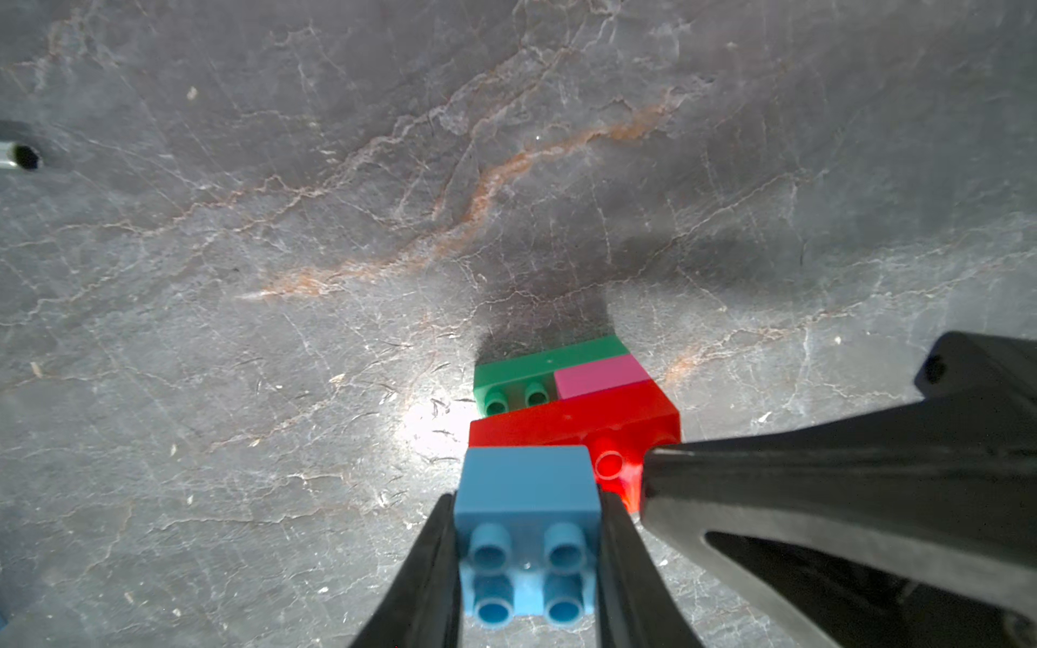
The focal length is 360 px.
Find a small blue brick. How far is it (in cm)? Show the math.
Position in the image: (527, 505)
Edges: (457, 538), (598, 535)
Span in the image = √((598 − 457)² + (538 − 535)²) = 141 px
Physical span ≈ 3.2 cm
Depth = focal length × physical span ÷ span in the image = 360 × 3.2 ÷ 141 = 8.2 cm
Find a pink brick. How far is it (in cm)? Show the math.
Position in the image: (585, 379)
Edges: (556, 385), (640, 366)
Span in the image = √((640 − 556)² + (385 − 366)²) = 86 px
Physical span ≈ 3.3 cm
Depth = focal length × physical span ÷ span in the image = 360 × 3.3 ÷ 86 = 13.8 cm
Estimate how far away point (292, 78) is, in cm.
12.0
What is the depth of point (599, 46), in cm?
12.6
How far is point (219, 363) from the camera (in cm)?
14.5
